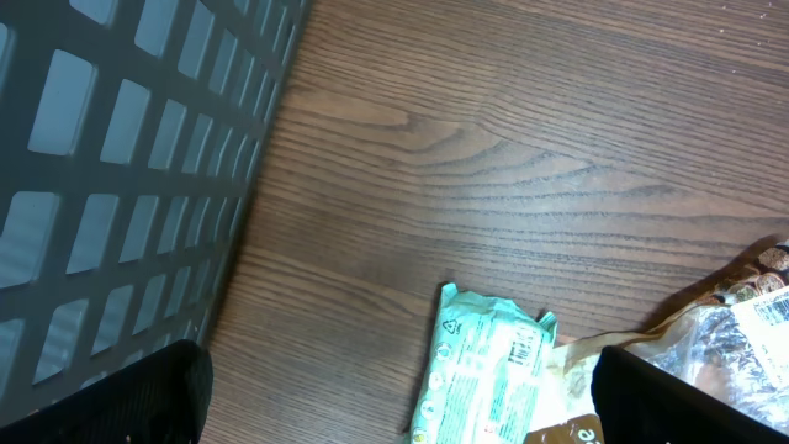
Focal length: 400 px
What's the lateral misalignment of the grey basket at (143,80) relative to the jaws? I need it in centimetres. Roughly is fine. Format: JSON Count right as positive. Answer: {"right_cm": -8}
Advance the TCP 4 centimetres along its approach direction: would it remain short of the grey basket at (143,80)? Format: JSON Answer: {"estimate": true}
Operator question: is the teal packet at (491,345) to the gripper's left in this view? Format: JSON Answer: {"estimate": false}
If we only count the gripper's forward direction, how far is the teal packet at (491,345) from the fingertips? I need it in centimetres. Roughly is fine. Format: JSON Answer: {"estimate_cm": 13}
